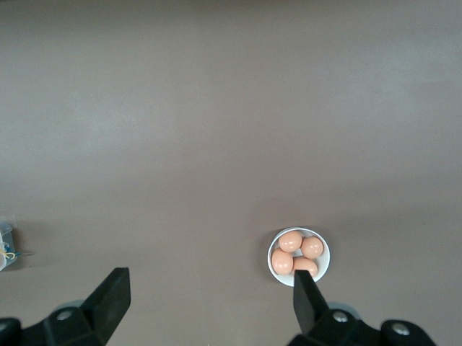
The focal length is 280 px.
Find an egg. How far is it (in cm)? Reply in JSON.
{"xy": [281, 259], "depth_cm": 53.1}
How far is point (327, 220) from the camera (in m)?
0.57
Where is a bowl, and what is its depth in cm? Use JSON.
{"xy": [323, 261], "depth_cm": 54.0}
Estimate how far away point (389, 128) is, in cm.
54.4
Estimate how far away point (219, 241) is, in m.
0.58
